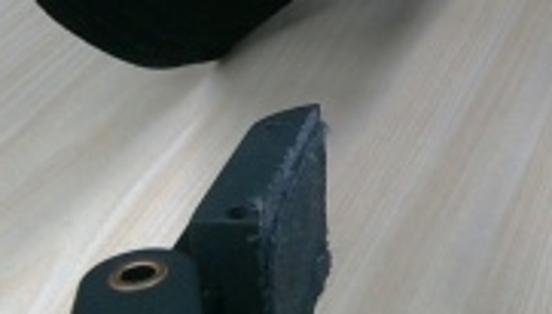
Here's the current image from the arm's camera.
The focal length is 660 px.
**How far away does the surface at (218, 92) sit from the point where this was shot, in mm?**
About 273 mm

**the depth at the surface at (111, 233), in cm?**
About 24.0 cm

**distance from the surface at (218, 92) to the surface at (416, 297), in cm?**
About 11.9 cm

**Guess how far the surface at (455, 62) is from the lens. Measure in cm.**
About 25.9 cm

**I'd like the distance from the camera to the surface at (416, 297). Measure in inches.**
About 7.9 in

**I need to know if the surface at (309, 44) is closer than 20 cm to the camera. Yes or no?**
No

